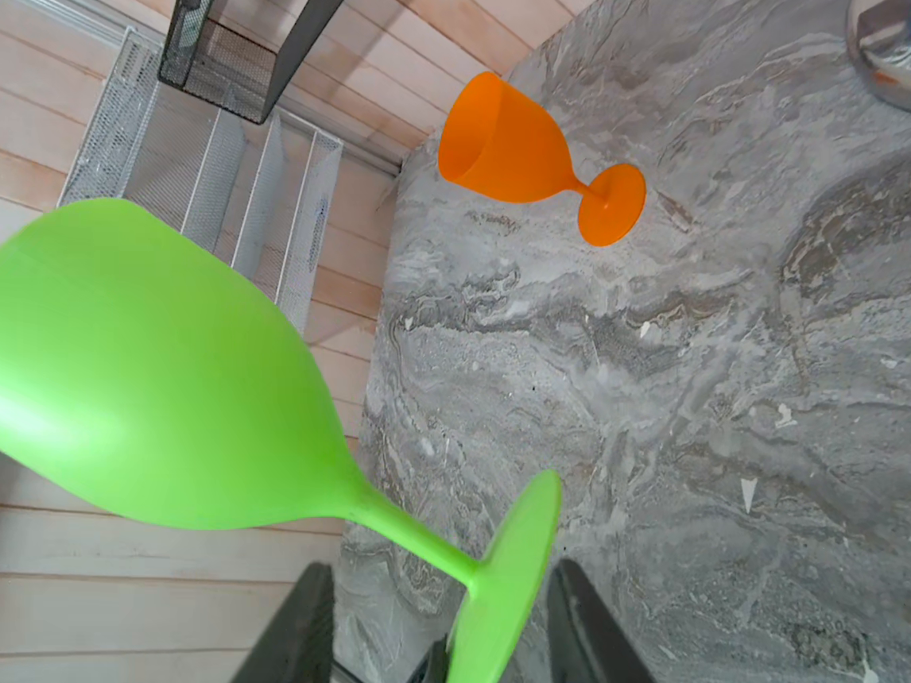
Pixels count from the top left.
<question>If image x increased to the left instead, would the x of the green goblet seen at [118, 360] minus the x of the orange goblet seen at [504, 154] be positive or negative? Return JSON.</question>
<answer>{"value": "positive"}</answer>
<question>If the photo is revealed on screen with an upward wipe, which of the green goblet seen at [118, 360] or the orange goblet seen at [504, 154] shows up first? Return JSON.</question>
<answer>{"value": "the green goblet"}</answer>
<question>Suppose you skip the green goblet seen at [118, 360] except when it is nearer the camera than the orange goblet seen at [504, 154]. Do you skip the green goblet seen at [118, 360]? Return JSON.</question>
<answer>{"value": "no"}</answer>
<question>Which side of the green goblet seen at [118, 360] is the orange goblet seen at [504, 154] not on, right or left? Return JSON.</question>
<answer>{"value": "left"}</answer>
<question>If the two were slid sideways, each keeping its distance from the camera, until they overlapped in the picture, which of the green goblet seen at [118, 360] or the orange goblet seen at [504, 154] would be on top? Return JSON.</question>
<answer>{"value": "the green goblet"}</answer>
